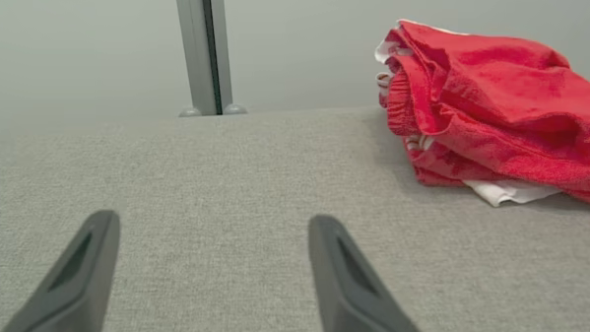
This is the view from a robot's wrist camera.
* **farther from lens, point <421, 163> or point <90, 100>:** point <90, 100>
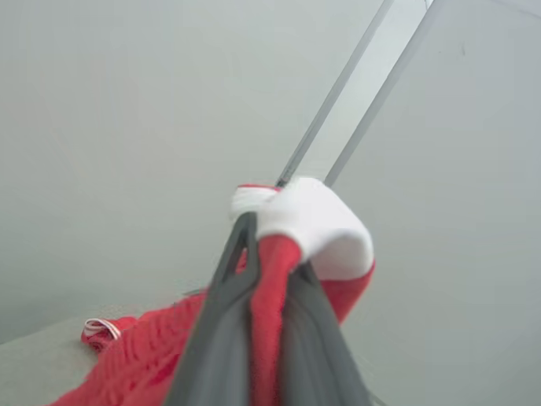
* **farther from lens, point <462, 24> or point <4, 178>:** point <462, 24>
